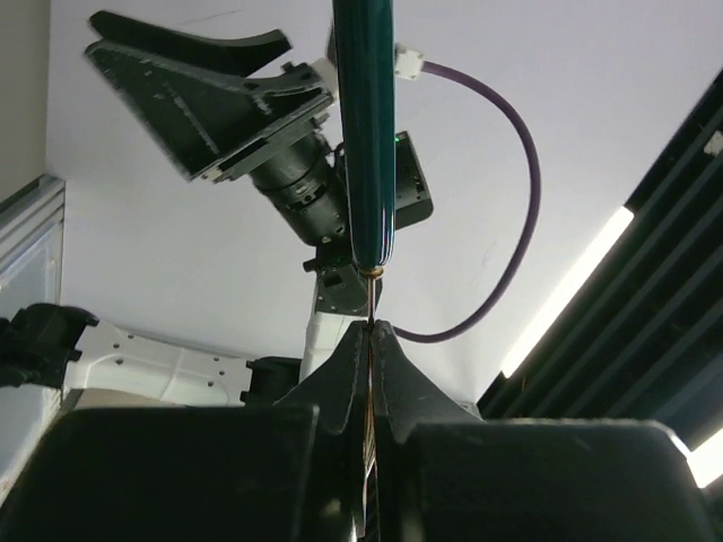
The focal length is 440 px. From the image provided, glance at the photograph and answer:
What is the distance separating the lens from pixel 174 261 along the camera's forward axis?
77.9 cm

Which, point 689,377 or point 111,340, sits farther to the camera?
point 689,377

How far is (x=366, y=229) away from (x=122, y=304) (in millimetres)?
838

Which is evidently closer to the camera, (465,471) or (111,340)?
(465,471)

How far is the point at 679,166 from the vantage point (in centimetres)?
170.5

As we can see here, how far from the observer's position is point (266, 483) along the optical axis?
3.1cm

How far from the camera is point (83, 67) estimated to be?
604mm

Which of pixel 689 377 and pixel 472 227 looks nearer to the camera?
pixel 472 227

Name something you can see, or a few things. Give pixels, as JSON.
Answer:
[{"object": "looping purple cable", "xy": [536, 186]}]

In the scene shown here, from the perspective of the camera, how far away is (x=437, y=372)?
949 mm

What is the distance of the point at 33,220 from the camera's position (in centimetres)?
62.5

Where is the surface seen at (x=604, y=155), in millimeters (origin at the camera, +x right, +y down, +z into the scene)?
(393, -193, 723)

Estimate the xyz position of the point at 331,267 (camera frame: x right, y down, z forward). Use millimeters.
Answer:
(-30, -4, 370)

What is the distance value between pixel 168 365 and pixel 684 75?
32.91 inches

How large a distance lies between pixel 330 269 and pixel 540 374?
1.99 metres

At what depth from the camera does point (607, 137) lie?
70.7 centimetres

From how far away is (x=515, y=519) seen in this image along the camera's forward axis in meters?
0.03

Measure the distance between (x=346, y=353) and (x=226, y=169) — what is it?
8.15 inches
